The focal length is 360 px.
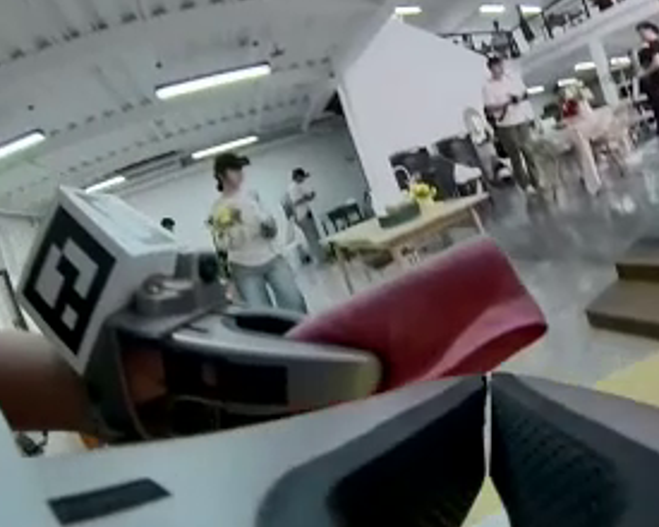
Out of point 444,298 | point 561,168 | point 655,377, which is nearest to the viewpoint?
point 444,298

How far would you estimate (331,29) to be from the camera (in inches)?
150.23

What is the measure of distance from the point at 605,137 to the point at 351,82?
10.993 feet

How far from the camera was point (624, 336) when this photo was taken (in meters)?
1.254

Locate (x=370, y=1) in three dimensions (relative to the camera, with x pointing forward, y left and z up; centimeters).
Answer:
(303.7, -20.7, 255.2)

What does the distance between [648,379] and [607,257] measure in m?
1.942

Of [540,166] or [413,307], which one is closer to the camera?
[413,307]

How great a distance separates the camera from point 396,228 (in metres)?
2.104

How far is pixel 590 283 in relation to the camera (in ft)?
5.796

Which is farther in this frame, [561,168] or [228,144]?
[228,144]

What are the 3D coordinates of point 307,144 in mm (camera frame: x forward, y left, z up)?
(5558, 395, 1785)

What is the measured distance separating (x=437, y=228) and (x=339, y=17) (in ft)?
9.854

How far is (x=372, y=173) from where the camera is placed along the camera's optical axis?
476.1 cm

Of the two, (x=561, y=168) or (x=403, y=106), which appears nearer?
(x=561, y=168)

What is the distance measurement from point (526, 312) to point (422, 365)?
64 mm

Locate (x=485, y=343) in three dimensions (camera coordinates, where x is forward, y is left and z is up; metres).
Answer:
(0.180, -0.079, -0.046)

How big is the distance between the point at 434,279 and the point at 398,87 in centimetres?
515.6

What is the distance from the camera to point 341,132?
5.518 metres

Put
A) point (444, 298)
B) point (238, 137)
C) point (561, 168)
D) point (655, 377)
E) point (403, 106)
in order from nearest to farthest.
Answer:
point (444, 298)
point (655, 377)
point (561, 168)
point (403, 106)
point (238, 137)

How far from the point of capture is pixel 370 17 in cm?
339.8

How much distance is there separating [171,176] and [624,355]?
597.4 cm

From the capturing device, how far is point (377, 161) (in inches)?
187.01

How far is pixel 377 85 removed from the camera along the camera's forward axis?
15.090 feet
